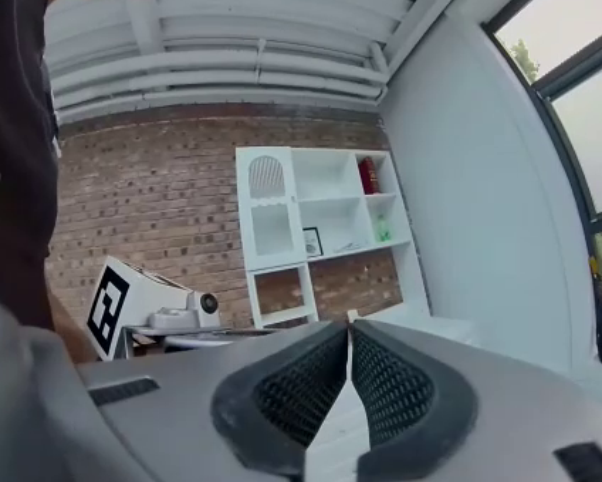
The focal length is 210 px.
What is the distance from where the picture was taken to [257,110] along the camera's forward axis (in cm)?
154.0

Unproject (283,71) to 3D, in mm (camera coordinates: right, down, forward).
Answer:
(-187, -1200, 1308)

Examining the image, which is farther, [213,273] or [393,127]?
[393,127]

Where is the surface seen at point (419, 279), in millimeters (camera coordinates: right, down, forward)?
(743, 262, 1227)

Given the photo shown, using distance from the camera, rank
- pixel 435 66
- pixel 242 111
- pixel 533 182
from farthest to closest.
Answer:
pixel 242 111, pixel 435 66, pixel 533 182

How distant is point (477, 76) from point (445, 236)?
1.109 m

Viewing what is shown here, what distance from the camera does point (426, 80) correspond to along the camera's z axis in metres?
1.146

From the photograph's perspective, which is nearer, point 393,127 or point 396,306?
point 396,306

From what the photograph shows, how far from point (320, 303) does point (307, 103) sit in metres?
1.592

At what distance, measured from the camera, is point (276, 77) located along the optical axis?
1280mm

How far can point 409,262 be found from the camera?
1297mm

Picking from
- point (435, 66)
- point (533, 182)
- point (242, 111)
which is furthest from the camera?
point (242, 111)

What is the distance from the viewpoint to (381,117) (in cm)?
177.1

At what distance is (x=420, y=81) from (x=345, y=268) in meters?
1.544

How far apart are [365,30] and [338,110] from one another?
71.8 cm

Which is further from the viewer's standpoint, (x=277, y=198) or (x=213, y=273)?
(x=213, y=273)

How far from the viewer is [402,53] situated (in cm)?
119.6

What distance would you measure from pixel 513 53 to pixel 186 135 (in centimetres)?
233.0

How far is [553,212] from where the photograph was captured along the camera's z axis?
1.849 ft

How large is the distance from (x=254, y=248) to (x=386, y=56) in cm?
183.5

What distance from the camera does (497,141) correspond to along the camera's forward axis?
0.778m

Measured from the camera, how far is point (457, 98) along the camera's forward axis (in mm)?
950

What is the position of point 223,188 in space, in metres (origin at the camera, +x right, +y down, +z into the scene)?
(-0.514, -0.333, 1.398)
